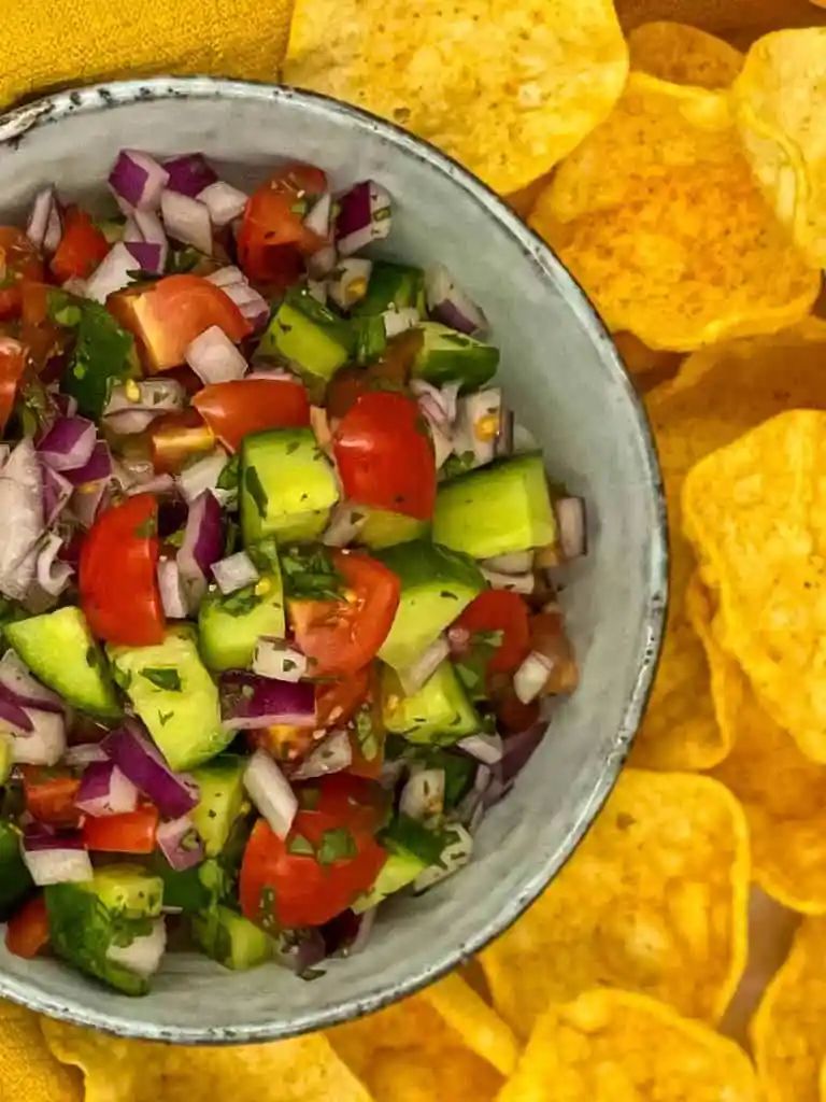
Q: How far does the camera sit from the chopped red onion at (x=150, y=770) in cm?
A: About 40.9 cm
Q: What distance separates the cherry tomato half at (x=124, y=575) from the camera in cm?
A: About 39.9 cm
Q: What is the distance between the camera and the chopped tomato at (x=315, y=857) in cm?
A: About 41.5 cm
Q: Of the two, the cucumber cube with green skin at (x=173, y=696) and the tortilla chip at (x=673, y=223), which one is farther back?
A: The tortilla chip
Q: Please report the distance between the lens and the round tortilla chip at (x=638, y=906). (in cm)
A: About 48.7 cm
Q: camera to the spot at pixel (x=305, y=141) distance pls
(in cm)
A: About 43.3 cm
